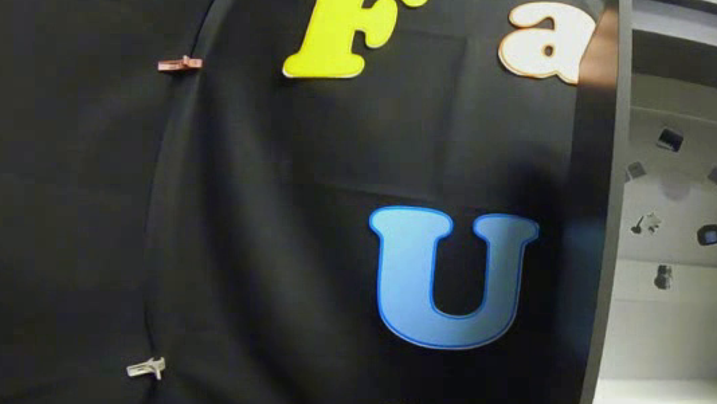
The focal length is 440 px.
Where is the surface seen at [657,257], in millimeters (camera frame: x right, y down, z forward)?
(504, 101, 598)

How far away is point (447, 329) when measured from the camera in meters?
0.802

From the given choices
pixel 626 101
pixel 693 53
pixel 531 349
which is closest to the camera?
pixel 626 101

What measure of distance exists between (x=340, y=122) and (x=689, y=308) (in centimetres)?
78.1

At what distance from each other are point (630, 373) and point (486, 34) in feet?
2.744

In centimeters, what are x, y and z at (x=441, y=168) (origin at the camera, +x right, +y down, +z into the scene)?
(15.9, -7.5, 82.7)

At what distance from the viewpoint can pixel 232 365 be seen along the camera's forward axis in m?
0.858

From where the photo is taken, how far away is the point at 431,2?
2.826 ft

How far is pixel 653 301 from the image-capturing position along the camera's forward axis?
0.588 metres

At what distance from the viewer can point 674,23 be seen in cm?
37.5

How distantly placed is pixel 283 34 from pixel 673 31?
76.5 centimetres

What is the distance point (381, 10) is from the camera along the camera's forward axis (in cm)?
87.1

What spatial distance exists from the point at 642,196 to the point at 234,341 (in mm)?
875

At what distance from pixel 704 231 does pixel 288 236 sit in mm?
795

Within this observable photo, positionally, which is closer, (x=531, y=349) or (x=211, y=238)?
(x=531, y=349)

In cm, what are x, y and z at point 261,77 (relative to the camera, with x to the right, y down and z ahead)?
(-22.5, -30.0, 88.4)

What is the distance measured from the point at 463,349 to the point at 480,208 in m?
0.324

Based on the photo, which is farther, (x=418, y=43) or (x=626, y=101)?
(x=418, y=43)

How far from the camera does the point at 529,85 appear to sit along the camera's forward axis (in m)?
0.813

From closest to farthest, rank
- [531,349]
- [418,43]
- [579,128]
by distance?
1. [579,128]
2. [531,349]
3. [418,43]

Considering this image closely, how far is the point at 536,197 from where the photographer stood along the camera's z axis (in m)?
0.792

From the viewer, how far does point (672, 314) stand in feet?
1.878
